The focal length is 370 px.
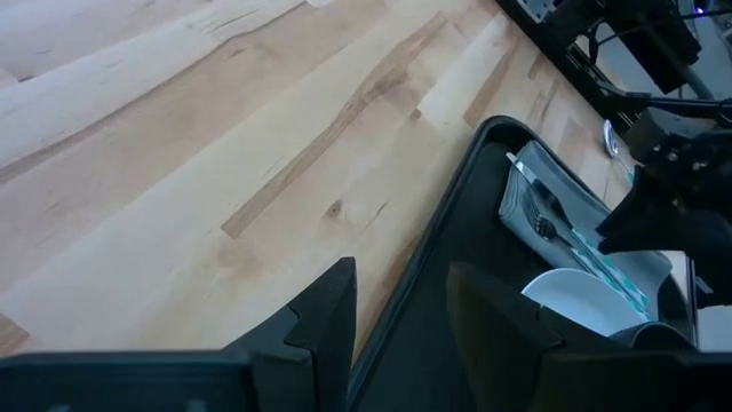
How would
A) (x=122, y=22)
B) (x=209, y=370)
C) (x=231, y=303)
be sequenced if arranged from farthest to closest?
(x=122, y=22), (x=231, y=303), (x=209, y=370)

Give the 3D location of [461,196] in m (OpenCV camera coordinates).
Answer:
(0.087, -0.013, 0.349)

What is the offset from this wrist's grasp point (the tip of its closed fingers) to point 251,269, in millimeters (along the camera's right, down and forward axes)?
(-84, 18, 122)

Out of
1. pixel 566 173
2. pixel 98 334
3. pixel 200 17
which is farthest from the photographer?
pixel 566 173

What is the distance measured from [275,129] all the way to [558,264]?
0.992 ft

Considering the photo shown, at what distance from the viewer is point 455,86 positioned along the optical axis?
1.380 ft

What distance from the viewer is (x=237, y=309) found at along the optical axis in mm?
218

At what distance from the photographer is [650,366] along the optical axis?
0.127 ft

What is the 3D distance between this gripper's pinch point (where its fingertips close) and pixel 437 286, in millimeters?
195

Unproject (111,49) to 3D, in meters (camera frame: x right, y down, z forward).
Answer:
(-0.168, -0.105, 0.239)

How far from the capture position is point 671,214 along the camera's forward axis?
0.312 m

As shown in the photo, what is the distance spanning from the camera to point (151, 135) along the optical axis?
0.761 feet

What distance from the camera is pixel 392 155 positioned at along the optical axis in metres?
0.329

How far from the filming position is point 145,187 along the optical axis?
0.718 feet

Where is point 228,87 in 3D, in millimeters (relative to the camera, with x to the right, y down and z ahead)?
(-104, -90, 272)

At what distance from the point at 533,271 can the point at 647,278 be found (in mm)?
182

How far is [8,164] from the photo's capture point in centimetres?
19.1

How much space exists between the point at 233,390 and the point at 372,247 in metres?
0.247

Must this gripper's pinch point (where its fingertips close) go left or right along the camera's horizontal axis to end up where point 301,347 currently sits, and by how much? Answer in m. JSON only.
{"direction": "left", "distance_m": 0.021}

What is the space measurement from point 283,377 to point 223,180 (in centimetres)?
22.2

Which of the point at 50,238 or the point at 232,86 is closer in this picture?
the point at 50,238

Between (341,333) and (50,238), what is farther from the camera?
(50,238)

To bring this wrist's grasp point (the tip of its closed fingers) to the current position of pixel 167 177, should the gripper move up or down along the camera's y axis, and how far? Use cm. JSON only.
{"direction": "up", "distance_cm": 3.9}

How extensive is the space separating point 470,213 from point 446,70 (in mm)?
181

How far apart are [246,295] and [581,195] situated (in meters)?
0.379

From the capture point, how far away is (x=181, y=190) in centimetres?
22.8
